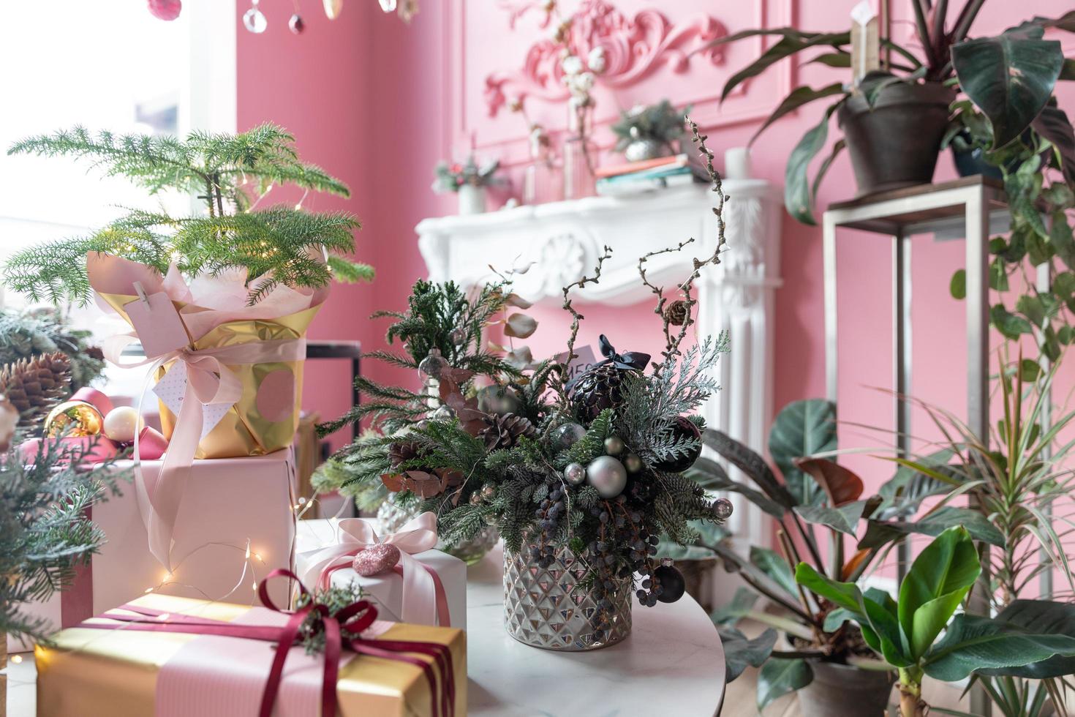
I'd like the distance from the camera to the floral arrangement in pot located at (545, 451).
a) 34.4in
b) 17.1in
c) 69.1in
a) 34.4in
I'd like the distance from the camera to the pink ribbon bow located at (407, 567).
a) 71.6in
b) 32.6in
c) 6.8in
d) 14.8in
b) 32.6in
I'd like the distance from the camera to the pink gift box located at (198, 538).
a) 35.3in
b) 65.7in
a) 35.3in
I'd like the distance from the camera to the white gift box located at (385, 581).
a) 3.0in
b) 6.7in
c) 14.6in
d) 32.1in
d) 32.1in
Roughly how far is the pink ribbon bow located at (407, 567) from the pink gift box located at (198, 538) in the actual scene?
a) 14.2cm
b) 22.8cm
b) 22.8cm
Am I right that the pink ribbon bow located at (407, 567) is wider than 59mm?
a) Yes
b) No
a) Yes
